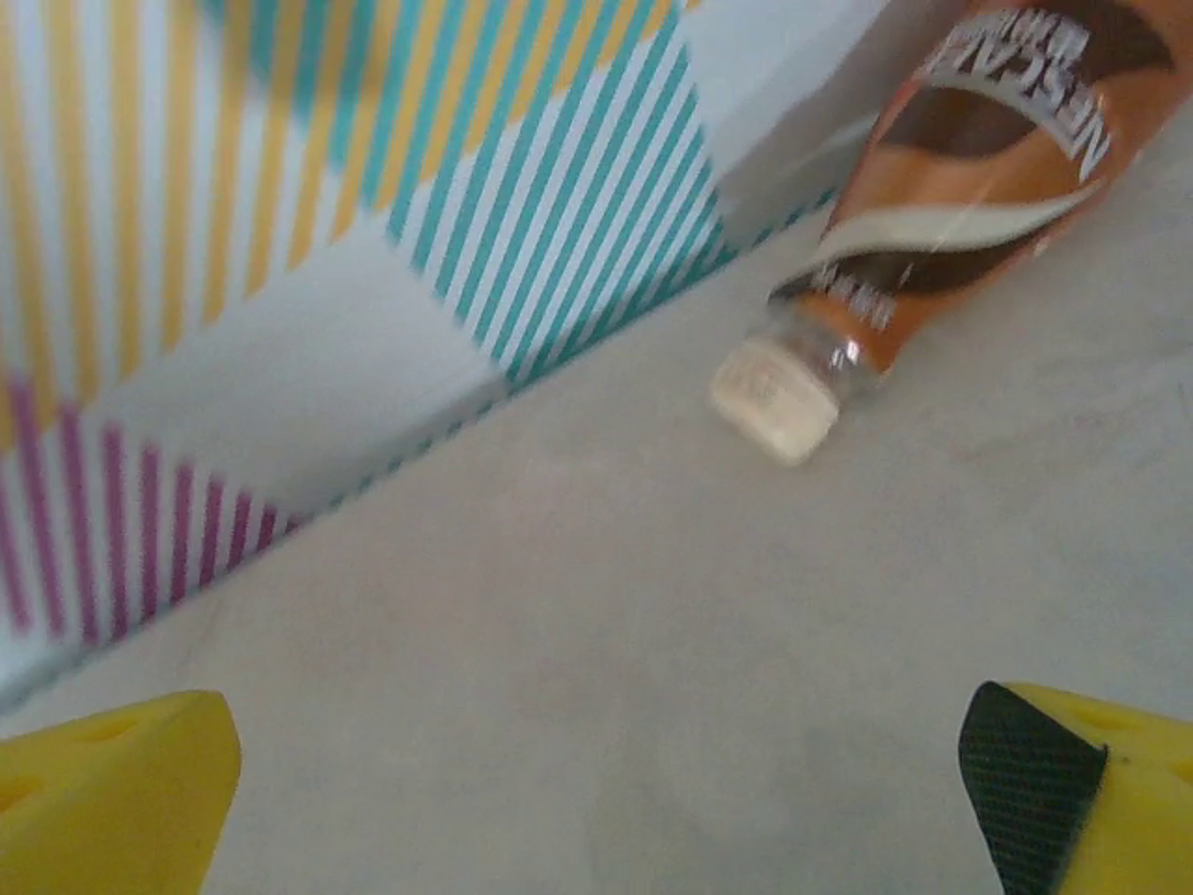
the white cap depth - 182 mm
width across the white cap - 31 mm
